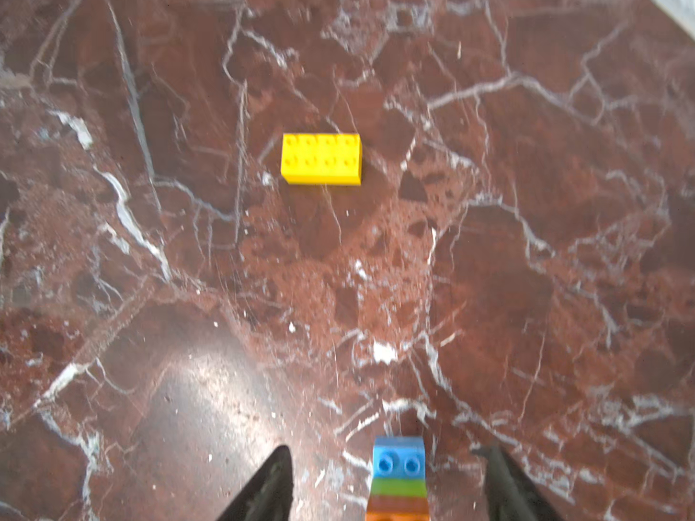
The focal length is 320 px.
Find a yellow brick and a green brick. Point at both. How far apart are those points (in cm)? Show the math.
Yellow brick: at (322, 159), depth ≈ 26.5 cm
Green brick: at (386, 486), depth ≈ 18.4 cm
Offset across the image ≈ 20.6 cm
Depth offset = 26.5 - 18.4 = 8.1 cm
Distance = sqrt(offset across the image^2 + depth offset^2) = sqrt(20.6^2 + 8.1^2) = 22.1 cm
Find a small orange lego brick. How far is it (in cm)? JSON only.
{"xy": [395, 515], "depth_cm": 16.0}
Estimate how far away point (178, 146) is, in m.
0.29
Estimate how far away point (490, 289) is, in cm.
26.3
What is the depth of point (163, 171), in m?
0.29
